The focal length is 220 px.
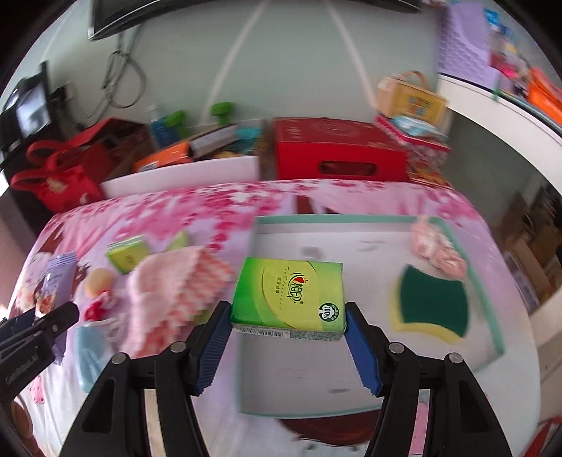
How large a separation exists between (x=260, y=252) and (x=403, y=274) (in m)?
0.177

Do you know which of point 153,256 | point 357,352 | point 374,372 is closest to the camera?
point 374,372

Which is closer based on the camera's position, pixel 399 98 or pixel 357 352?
pixel 357 352

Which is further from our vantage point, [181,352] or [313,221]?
[313,221]

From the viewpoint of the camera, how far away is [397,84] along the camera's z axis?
41.9 cm

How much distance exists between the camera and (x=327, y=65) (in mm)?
472

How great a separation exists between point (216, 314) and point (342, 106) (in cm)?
72.1

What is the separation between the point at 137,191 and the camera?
407mm

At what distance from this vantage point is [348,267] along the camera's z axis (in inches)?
10.20

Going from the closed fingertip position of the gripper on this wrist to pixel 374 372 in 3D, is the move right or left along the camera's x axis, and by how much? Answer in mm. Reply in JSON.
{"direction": "right", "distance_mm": 31}

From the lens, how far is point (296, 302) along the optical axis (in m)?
0.114

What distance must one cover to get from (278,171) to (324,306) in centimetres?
40.3

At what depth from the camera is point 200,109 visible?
0.555 m

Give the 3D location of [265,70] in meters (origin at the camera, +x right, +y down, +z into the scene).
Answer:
(-0.058, -0.530, 0.484)

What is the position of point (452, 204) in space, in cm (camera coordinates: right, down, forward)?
(36.0, -9.4, 35.4)

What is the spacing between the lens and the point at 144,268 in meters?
0.209

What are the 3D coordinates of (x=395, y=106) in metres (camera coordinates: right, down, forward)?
(0.327, -0.419, 0.477)

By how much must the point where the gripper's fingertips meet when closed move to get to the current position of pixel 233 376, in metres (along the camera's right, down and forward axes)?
(-0.050, 0.086, 0.047)

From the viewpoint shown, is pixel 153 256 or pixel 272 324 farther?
pixel 153 256

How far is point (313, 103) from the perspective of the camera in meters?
0.571

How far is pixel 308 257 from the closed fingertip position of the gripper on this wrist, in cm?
14.7

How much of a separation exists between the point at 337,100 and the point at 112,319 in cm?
77.3

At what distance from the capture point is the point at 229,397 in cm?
16.1

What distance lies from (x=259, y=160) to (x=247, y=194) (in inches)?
4.02

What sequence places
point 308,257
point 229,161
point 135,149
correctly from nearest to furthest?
point 308,257
point 229,161
point 135,149

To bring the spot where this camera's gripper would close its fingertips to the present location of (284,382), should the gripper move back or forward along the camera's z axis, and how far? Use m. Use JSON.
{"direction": "forward", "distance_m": 0.043}

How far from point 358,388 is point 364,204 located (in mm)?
281
